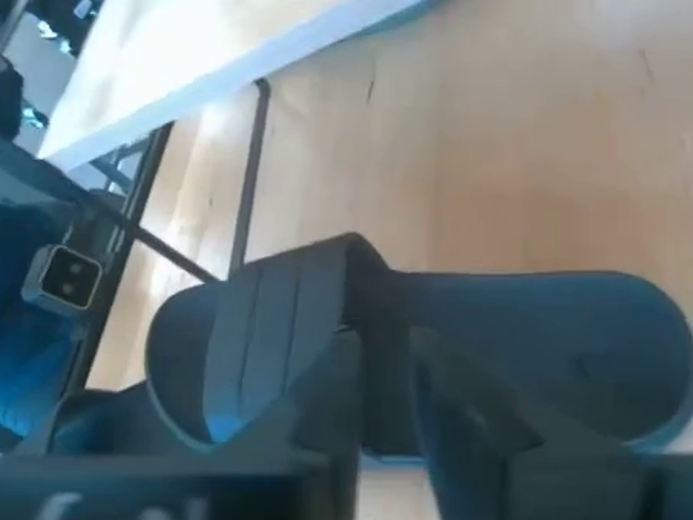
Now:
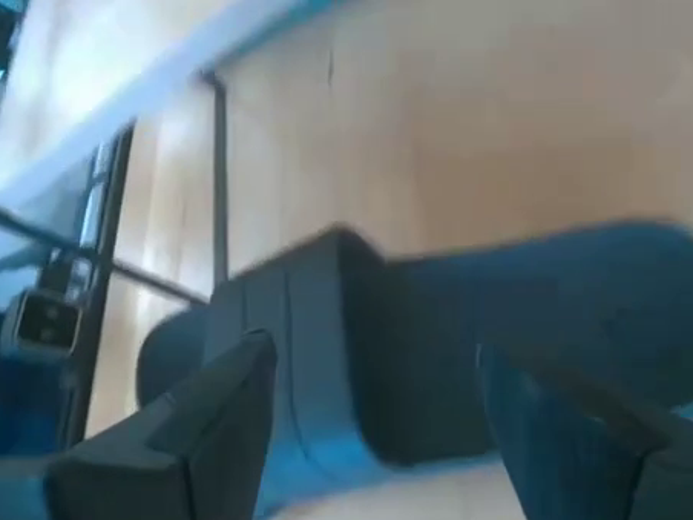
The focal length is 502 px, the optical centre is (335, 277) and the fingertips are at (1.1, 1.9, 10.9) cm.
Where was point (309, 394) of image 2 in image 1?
[300, 375]
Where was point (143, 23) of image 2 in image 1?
[217, 31]
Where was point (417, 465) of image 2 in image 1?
[386, 456]
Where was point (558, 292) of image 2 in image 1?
[539, 326]
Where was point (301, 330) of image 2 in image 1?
[302, 318]
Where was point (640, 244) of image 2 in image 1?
[616, 296]
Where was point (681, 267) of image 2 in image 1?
[649, 321]
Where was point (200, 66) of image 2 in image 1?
[264, 75]
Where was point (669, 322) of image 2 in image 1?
[628, 366]
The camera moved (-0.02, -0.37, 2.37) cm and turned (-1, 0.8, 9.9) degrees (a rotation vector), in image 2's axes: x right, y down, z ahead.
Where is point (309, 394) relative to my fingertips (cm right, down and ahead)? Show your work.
In image 1: (300, 375)
Lens distortion: small
Without the rotation = (300, 375) rotated by (1, -0.8, -9.9) degrees = (310, 371)
Disparity in y = 371 - 394 = -23 px
Pixels from centre = 371 - 277 = 94 px
Depth = (focal length * move down - pixels from centre * move ahead) / disparity = (502 * (-0.37) - 94 * 2.37) / (-23) = (-185.74 - 222.78) / (-23) = -408.52 / (-23) = 17.8 cm
Right of the camera = (x - centre x) * depth / focal length = (309 - 335) * 17.8 / 502 = -0.9 cm
Down from the camera = (y - centre y) * depth / focal length = (394 - 277) * 17.8 / 502 = 4.1 cm
From the fingertips = (right, down, depth) - fingertips = (-0.9, 4.1, 17.8) - (1.1, 1.9, 10.9) = (-2.0, 2.2, 6.9) cm
Between the fingers? no
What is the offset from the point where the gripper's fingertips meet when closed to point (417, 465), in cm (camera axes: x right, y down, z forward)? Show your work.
In image 1: (386, 456)
Lens distortion: small
Without the rotation = (386, 456) rotated by (1, -0.8, -9.9) degrees = (408, 435)
Disparity in y = 435 - 465 = -30 px
Pixels from centre = 435 - 277 = 158 px
Depth = (focal length * move down - pixels from centre * move ahead) / disparity = (502 * (-0.37) - 158 * 2.37) / (-30) = (-185.74 - 374.46) / (-30) = -560.2 / (-30) = 18.7 cm
Right of the camera = (x - centre x) * depth / focal length = (417 - 335) * 18.7 / 502 = 3.1 cm
Down from the camera = (y - centre y) * depth / focal length = (465 - 277) * 18.7 / 502 = 7.0 cm
From the fingertips = (right, down, depth) - fingertips = (3.1, 7.0, 18.7) - (1.1, 1.9, 10.9) = (2.0, 5.1, 7.8) cm
Between the fingers? no
